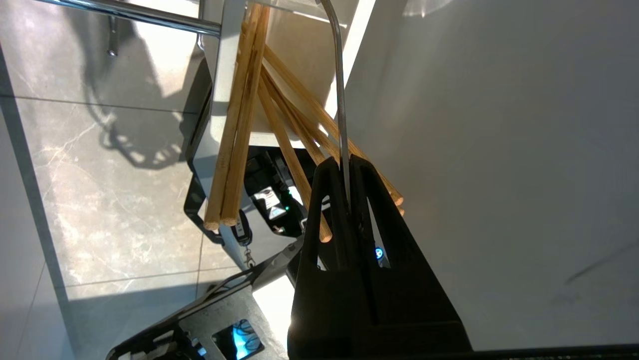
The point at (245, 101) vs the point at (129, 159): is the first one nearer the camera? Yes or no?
yes
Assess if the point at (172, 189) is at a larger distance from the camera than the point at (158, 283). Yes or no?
no
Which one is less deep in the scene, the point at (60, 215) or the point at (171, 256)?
That would be the point at (60, 215).
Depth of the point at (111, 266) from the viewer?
Maybe 36.2 in.
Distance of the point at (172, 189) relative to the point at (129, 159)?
About 5.1 in, straight-line.
